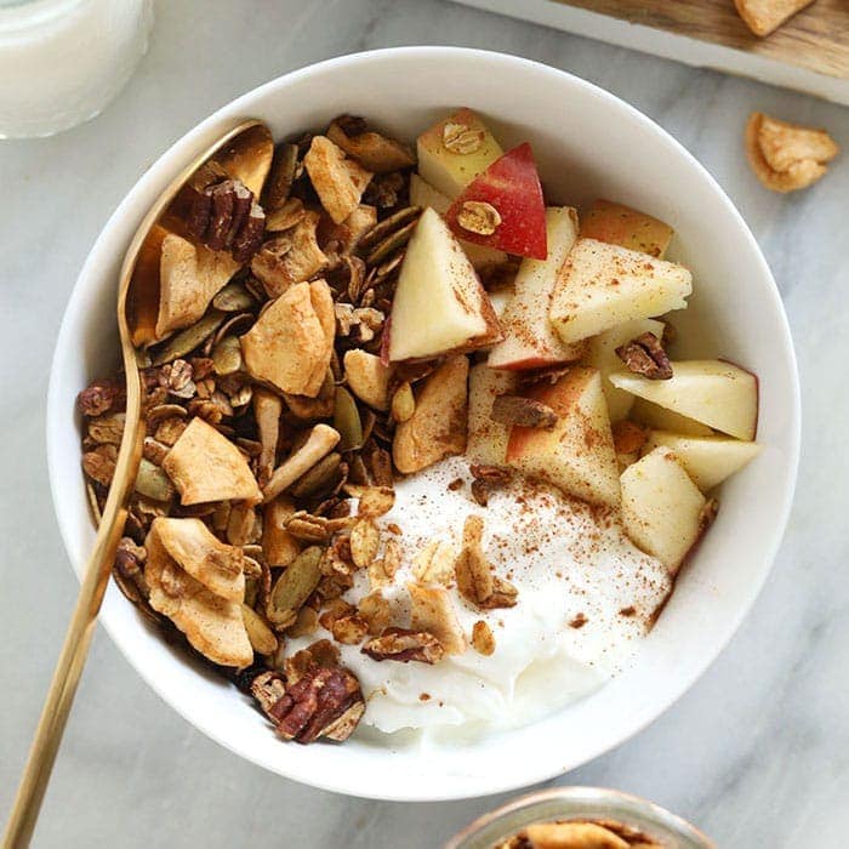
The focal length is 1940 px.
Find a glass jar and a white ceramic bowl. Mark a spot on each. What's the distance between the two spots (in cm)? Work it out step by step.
Glass jar: at (581, 812), depth ~ 40.0 cm
White ceramic bowl: at (569, 175), depth ~ 42.8 cm
Gap across the image ~ 13.5 cm
Depth gap = 42.8 - 40.0 = 2.8 cm
Distance = sqrt(gap across the image**2 + depth gap**2) = sqrt(13.5**2 + 2.8**2) = 13.8 cm
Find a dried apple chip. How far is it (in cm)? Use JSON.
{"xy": [209, 467], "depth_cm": 39.7}
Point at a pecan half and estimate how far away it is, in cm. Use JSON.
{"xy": [405, 647], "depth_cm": 40.3}
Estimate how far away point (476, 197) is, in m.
0.410
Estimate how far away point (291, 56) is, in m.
0.449
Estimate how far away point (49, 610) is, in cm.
45.0
